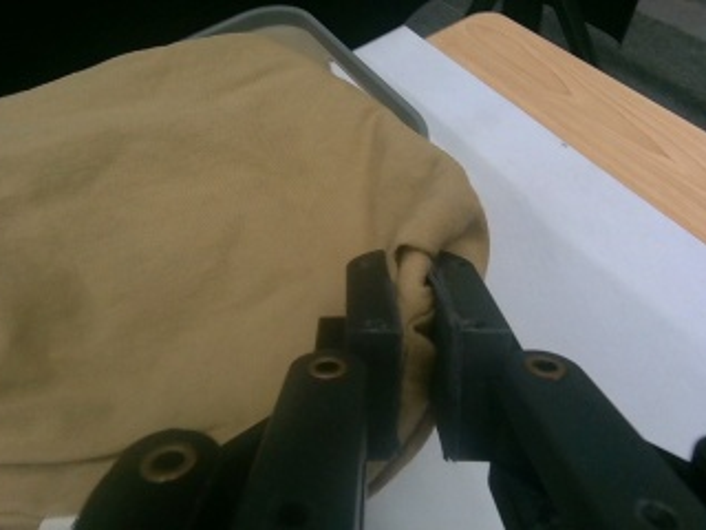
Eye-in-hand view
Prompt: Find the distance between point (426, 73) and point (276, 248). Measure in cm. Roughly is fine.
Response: Going straight from point (426, 73) to point (276, 248) covers 28 centimeters.

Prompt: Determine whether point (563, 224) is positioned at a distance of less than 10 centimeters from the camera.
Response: no

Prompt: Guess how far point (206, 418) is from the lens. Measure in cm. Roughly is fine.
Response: Relative to the camera, point (206, 418) sits at a depth of 15 centimeters.

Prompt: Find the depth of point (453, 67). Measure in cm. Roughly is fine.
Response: The camera sees point (453, 67) at a depth of 40 centimeters.

